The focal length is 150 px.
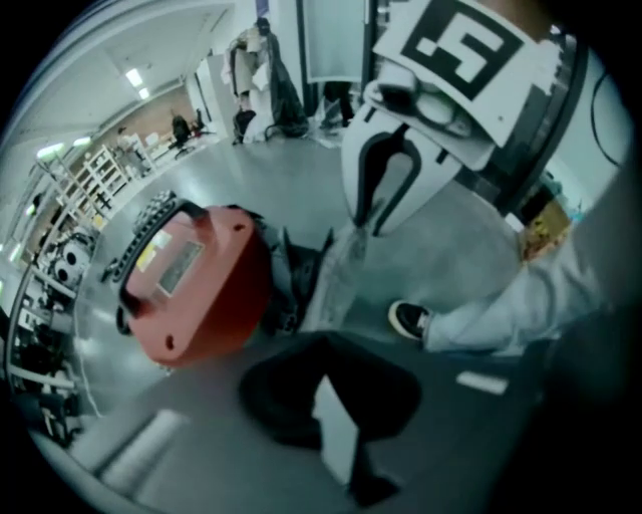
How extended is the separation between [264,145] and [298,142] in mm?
375

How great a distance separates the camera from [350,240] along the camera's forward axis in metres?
0.139

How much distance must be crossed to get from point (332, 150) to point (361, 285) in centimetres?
116.9

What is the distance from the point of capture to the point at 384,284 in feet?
1.744

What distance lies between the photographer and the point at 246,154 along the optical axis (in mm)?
1235

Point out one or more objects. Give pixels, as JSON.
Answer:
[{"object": "bag", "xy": [336, 270]}]

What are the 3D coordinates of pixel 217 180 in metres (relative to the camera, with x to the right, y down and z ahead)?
(-0.850, -0.616, 1.005)

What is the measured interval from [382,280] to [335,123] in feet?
5.053

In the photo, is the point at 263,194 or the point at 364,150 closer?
the point at 364,150

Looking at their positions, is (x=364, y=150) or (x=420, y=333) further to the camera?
(x=420, y=333)

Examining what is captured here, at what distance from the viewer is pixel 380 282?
0.535 m

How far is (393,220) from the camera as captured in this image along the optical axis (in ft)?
0.394

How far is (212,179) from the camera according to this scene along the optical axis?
1029 mm

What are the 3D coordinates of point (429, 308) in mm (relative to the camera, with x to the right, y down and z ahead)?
(402, 197, 480)

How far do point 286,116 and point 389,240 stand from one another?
164.7 cm

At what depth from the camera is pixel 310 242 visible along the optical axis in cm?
63.9

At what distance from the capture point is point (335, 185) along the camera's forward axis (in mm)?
845

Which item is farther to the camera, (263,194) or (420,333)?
(263,194)
